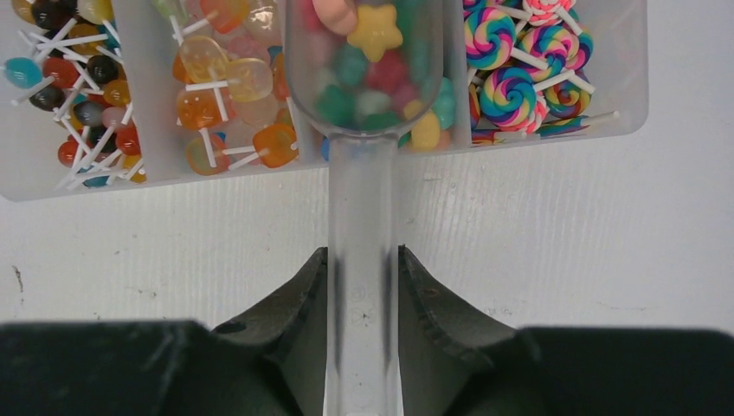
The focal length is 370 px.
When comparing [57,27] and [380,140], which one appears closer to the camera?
[380,140]

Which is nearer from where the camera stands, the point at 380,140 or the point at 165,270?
the point at 380,140

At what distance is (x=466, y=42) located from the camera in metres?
0.164

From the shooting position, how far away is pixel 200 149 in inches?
7.58

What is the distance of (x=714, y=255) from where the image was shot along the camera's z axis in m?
0.215

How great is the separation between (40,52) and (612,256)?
1.074 feet

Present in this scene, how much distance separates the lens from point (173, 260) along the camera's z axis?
0.233 meters

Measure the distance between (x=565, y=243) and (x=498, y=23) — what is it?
12.9 cm

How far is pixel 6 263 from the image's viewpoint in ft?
0.787

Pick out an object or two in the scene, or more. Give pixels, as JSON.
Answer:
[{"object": "clear scoop", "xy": [363, 191]}]

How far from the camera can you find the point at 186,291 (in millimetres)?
236

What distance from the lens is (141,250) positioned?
0.765 feet

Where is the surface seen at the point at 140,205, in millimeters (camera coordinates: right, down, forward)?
(-140, -3, 229)

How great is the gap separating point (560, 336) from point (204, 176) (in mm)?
195

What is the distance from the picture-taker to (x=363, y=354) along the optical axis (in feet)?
0.400

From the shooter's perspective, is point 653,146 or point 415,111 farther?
point 653,146

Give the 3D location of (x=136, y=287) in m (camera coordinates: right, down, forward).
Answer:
(-0.148, 0.048, 0.237)

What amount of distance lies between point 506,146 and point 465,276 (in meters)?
0.083
